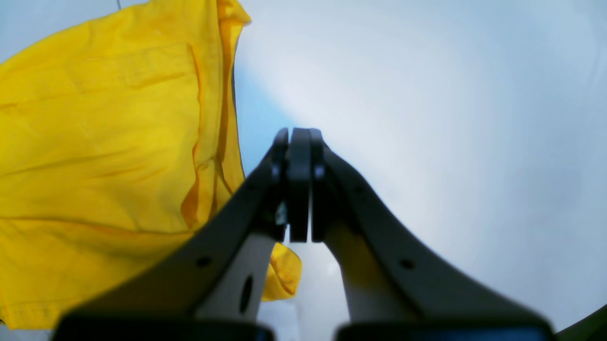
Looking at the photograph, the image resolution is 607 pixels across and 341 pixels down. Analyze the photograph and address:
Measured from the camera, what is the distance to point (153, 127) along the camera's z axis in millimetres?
194

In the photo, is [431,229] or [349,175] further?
[431,229]

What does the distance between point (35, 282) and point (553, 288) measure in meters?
0.408

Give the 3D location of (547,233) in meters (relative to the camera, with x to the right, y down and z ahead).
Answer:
(0.189, 0.049, 0.200)

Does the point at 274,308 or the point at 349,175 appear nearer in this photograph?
the point at 349,175

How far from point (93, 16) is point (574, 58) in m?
0.373

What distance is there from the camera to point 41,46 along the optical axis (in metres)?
0.189

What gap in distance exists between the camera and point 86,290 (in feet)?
0.667

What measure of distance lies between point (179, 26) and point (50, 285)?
0.225 m

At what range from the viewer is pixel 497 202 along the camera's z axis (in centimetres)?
20.0

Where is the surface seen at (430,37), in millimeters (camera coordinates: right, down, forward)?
(97, -103, 198)

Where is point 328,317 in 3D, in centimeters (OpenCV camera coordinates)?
(1.9, 11.5, 20.4)

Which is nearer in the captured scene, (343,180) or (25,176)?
(343,180)

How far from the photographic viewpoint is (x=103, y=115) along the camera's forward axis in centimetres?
19.4

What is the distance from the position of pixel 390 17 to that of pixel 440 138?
0.330ft

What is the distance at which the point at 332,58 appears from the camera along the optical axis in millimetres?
199

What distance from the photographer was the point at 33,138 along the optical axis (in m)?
0.194

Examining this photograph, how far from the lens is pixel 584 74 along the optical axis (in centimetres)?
19.8

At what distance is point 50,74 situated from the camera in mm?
190

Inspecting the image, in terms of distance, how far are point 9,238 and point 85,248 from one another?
0.185 ft

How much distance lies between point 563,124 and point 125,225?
13.60 inches
